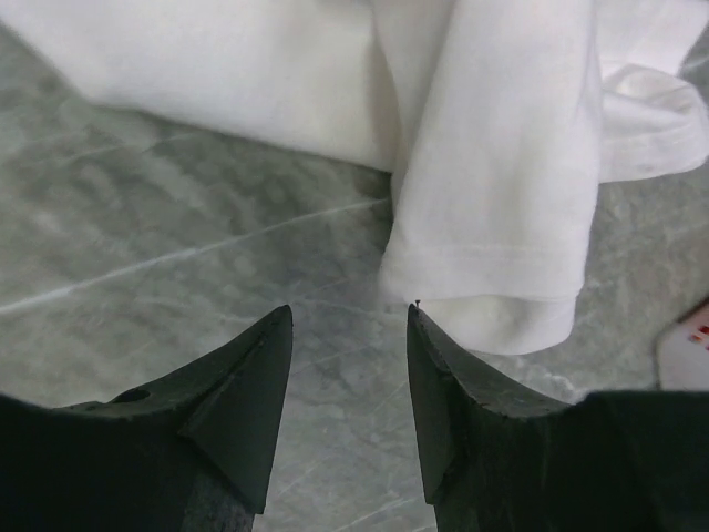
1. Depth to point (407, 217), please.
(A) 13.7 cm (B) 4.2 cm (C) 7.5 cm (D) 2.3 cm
(A)
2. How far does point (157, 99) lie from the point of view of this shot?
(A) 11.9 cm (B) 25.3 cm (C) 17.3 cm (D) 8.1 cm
(A)
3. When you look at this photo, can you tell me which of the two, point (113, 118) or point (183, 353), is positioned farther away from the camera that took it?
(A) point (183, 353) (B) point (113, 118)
(A)
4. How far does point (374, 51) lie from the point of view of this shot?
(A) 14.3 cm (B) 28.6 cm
(A)
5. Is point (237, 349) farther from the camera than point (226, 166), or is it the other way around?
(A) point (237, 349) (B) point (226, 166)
(B)
